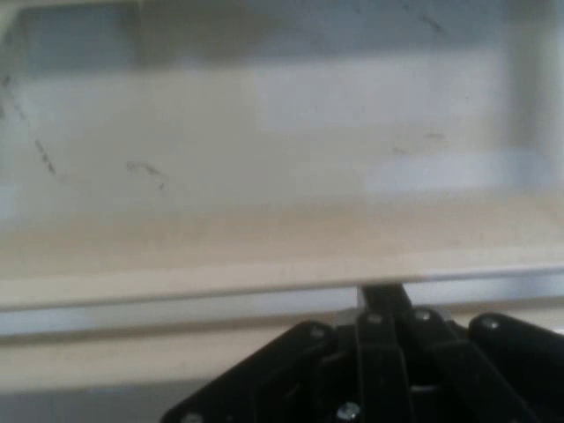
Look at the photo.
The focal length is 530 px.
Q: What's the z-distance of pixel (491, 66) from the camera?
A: About 35.4 cm
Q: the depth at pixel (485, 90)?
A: About 35.0 cm
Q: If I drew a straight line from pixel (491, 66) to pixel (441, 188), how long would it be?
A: About 9.2 cm
